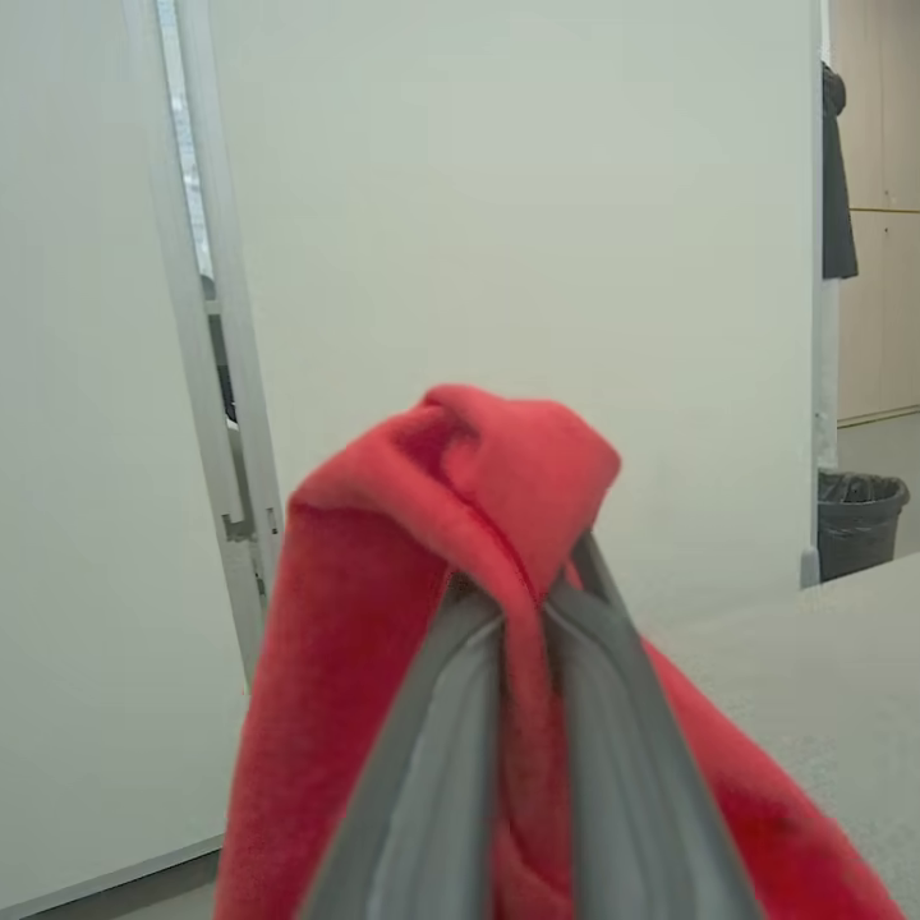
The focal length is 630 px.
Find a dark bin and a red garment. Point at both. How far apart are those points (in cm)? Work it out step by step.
Dark bin: pixel (859, 500), depth ≈ 130.4 cm
Red garment: pixel (461, 490), depth ≈ 8.6 cm
Gap in the image plane ≈ 74.7 cm
Depth gap = 130.4 - 8.6 = 121.8 cm
Straight-line distance = √(gap in the image plane² + depth gap²) = √(74.7² + 121.8²) = 142.9 cm
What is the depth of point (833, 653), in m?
0.556
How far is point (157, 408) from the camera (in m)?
0.727
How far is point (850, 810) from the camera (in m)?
0.384
